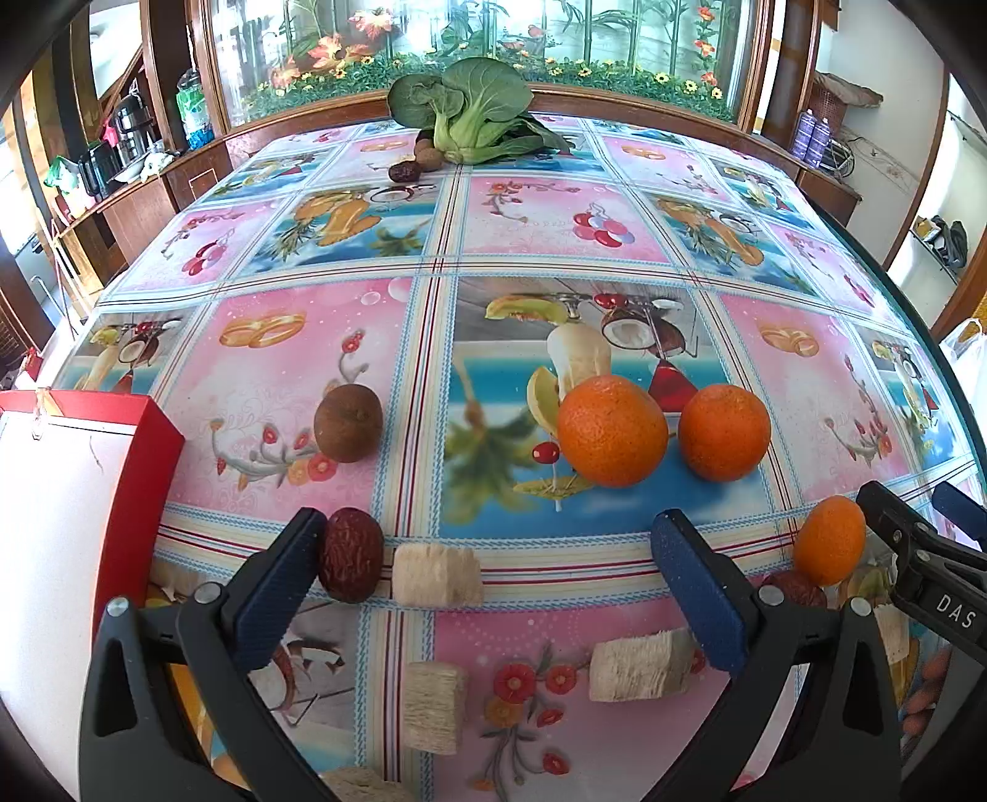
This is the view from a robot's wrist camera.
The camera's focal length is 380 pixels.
- If the orange at pixel (x=611, y=427) stays put and the pale chunk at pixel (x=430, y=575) is nudged sideways toward it, is the pale chunk nudged left or right?
= right
- If you extend the line from the orange at pixel (x=611, y=427) through the pale chunk beyond the pale chunk, does it keep heading left or right horizontally?
= left
- Trimming the picture strip by strip from its bottom, does the pale chunk survive longer than the orange at pixel (x=611, y=427)?
= no
